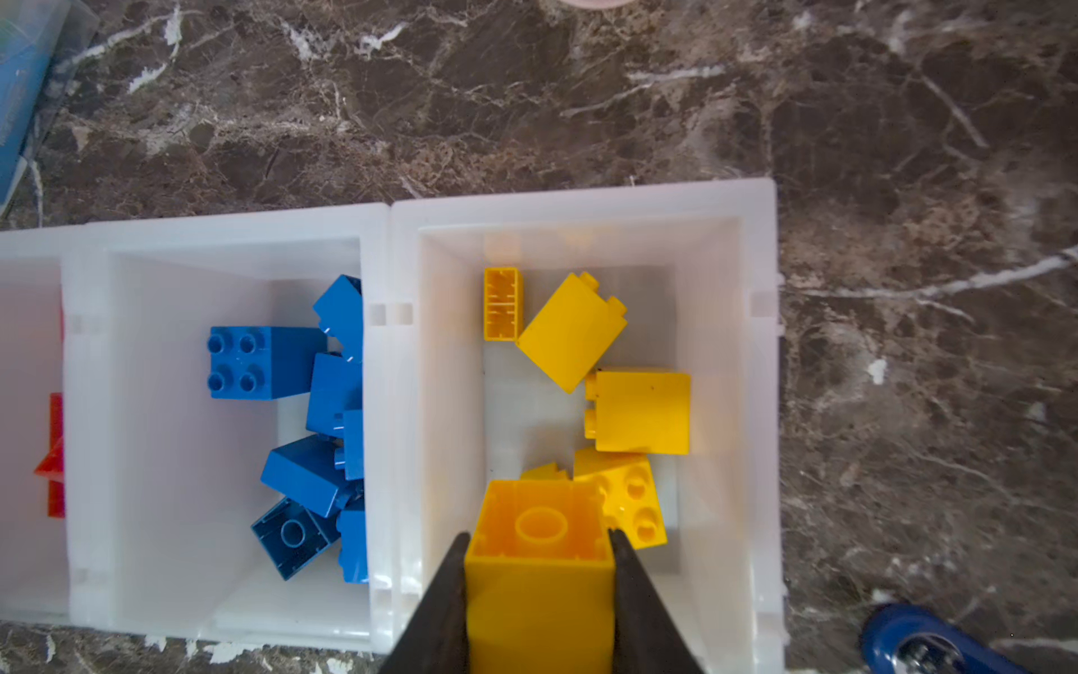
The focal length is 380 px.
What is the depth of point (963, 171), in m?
0.174
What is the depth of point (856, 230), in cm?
18.0
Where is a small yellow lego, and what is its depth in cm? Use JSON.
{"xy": [638, 419], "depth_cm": 15.9}
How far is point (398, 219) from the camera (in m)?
0.124
